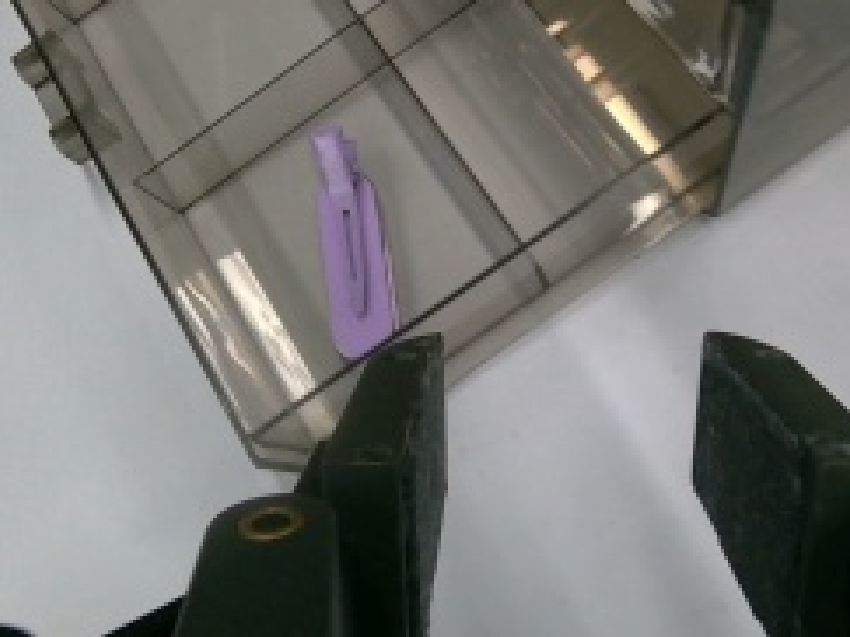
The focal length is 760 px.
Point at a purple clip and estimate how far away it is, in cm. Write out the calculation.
Location: (355, 264)
Opposite edges: (324, 245), (383, 238)
Size in pixels = √((383 - 324)² + (245 - 238)²) = 59 px
Actual size ≈ 1.4 cm
Depth = focal length × actual size / size in pixels = 760 × 1.4 / 59 = 18.0 cm
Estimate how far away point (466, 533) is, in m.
0.159
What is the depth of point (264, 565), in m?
0.064
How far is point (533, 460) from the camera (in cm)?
16.0
